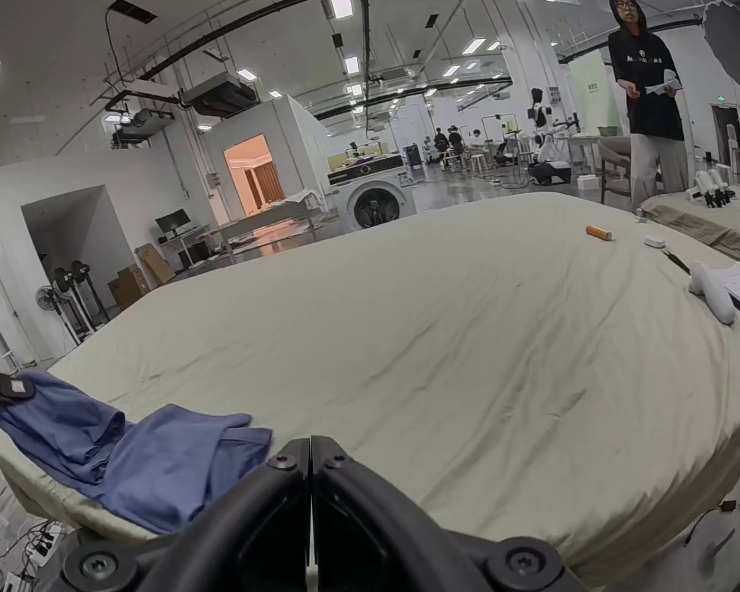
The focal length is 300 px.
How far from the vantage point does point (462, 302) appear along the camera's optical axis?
1.587 ft

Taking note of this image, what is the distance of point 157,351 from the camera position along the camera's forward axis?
0.589 metres

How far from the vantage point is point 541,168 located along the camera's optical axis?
4081 millimetres

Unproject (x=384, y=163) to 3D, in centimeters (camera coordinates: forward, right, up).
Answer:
(212.6, 13.5, 98.0)

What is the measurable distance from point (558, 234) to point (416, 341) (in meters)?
0.505

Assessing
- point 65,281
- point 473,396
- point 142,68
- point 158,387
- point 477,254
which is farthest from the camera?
point 142,68

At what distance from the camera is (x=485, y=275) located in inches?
21.72

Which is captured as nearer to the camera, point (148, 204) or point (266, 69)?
point (148, 204)

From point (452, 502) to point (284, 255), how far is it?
3.551ft

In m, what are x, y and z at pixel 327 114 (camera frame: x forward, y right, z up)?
(7.599, -1.004, 5.196)

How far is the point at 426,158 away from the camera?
8.000m

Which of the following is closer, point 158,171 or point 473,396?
point 473,396

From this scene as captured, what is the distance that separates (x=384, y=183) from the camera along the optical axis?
218.0cm

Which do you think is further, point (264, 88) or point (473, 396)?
point (264, 88)

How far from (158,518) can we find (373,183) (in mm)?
2264

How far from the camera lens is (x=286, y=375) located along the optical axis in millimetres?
412

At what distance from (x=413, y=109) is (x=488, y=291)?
8.750 meters

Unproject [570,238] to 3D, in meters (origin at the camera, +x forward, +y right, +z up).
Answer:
(0.614, 0.476, 0.137)

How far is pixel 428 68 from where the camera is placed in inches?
286.01

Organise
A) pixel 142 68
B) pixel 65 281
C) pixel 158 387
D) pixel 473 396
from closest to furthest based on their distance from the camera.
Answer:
pixel 473 396 < pixel 158 387 < pixel 65 281 < pixel 142 68

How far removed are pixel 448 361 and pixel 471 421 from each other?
0.101 m

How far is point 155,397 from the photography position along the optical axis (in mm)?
415

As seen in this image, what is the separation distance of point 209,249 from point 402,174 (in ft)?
17.630
